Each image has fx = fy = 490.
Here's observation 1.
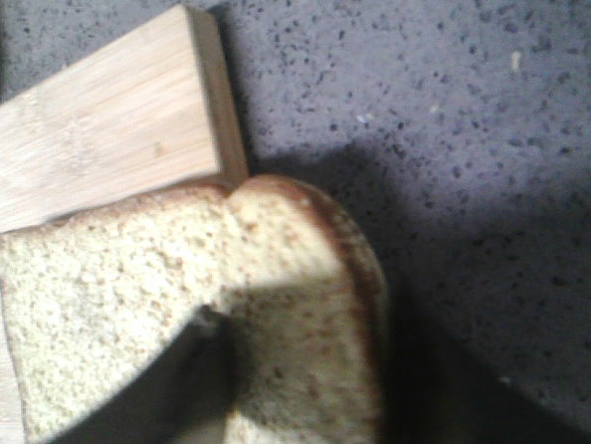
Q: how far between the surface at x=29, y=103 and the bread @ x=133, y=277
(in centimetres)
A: 9.2 centimetres
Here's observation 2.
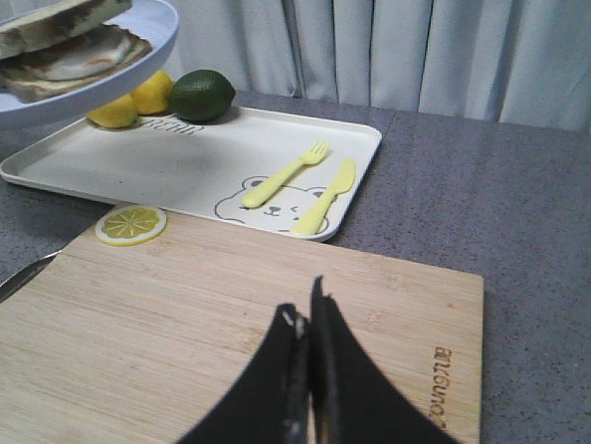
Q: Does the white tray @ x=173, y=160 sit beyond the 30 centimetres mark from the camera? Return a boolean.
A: true
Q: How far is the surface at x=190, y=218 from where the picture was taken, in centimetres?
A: 44.4 centimetres
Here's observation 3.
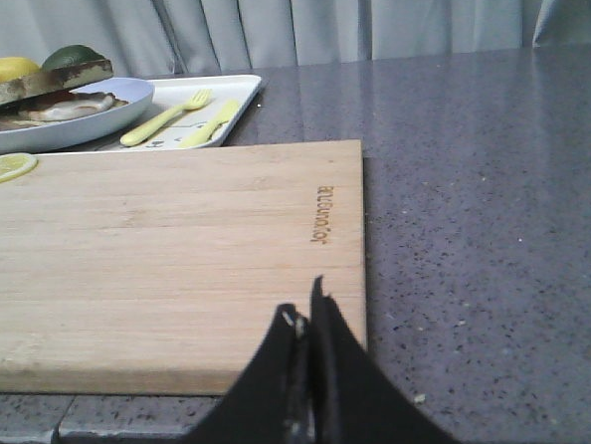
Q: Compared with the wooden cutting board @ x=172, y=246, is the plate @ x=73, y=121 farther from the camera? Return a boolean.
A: true
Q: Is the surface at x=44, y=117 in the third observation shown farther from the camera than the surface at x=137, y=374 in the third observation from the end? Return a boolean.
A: true
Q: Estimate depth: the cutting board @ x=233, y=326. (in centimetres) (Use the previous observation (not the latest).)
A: 33.8 centimetres
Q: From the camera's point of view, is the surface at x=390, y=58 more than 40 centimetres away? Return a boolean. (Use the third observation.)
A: true
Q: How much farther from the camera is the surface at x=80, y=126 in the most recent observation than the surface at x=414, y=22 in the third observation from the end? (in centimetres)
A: 31.2 centimetres
